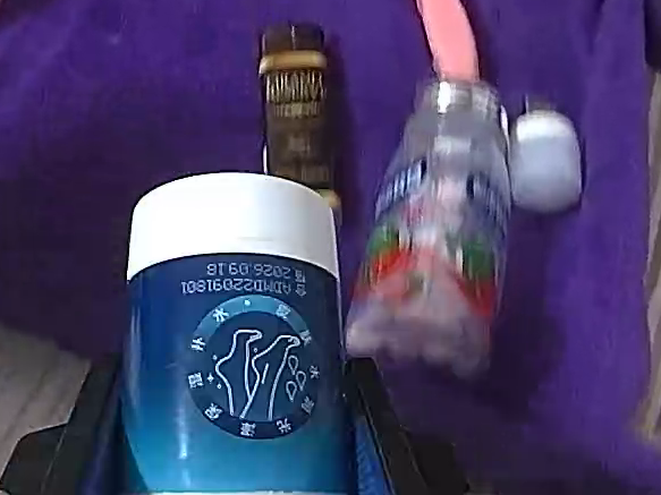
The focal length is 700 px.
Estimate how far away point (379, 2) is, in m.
0.256
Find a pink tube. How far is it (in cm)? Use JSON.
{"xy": [442, 7], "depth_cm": 23.7}
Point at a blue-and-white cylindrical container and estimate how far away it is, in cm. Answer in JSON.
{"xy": [235, 426], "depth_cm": 9.2}
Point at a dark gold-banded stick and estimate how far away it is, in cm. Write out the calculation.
Location: (297, 109)
Opposite edges: (263, 119), (332, 114)
Span in pixels = sqrt((332 - 263)^2 + (119 - 114)^2) = 69 px
Physical span: about 2.2 cm
Distance from the camera = focal length * physical span / span in pixels = 700 * 2.2 / 69 = 22.3 cm
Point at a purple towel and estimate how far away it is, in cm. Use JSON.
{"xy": [176, 97], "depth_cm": 24.5}
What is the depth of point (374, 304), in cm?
16.9
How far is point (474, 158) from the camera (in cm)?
17.8
